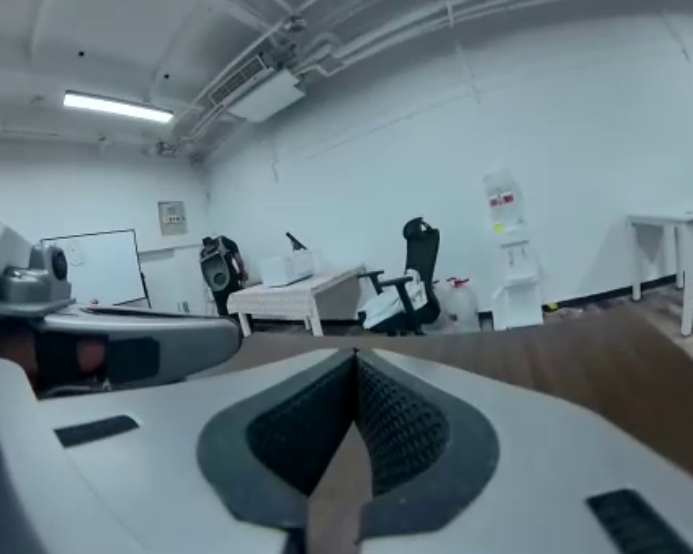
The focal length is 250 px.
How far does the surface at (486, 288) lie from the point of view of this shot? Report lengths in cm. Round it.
212 cm.
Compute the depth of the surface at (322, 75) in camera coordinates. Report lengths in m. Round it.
2.40 m.
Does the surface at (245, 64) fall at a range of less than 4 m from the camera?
Yes.
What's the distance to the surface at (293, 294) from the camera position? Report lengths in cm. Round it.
194 cm.
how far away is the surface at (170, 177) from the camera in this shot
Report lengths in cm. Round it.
341 cm.
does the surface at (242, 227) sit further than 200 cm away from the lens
Yes.
